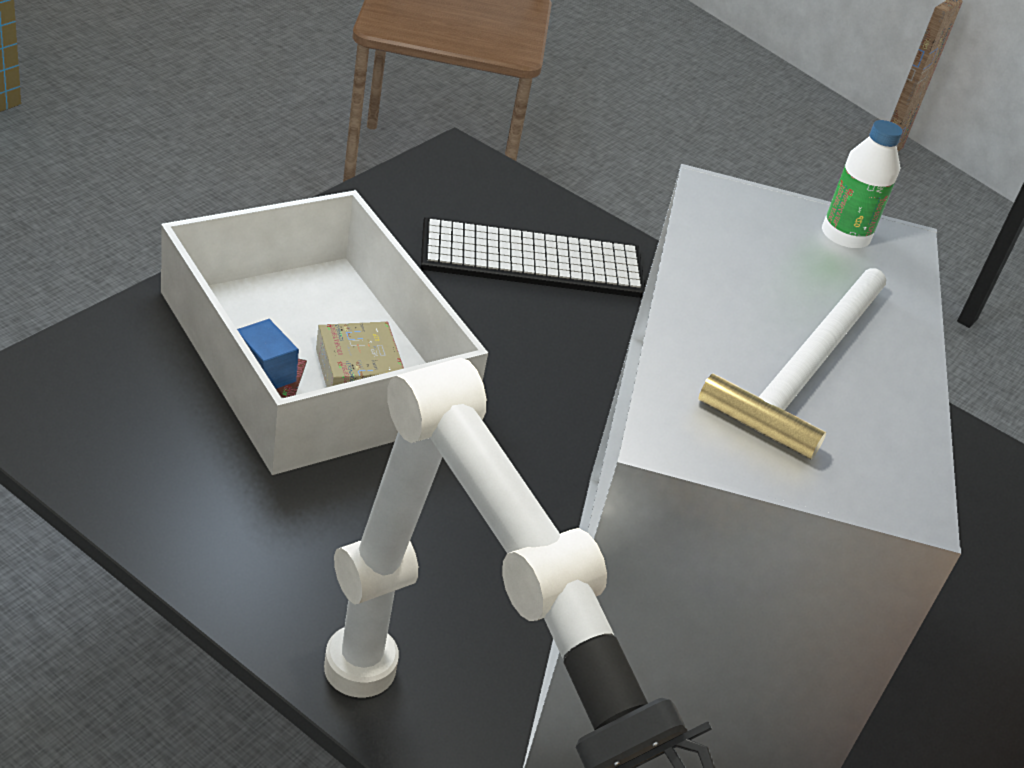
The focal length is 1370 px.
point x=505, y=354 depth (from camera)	2.01 meters.
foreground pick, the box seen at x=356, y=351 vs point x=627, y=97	The box seen at x=356, y=351.
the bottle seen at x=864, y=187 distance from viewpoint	1.40 meters.
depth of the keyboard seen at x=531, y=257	2.18 meters.
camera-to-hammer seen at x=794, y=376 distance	1.22 meters.
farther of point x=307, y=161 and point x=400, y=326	Point x=307, y=161.
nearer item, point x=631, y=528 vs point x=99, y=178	Point x=631, y=528.
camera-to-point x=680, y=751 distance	1.34 meters.
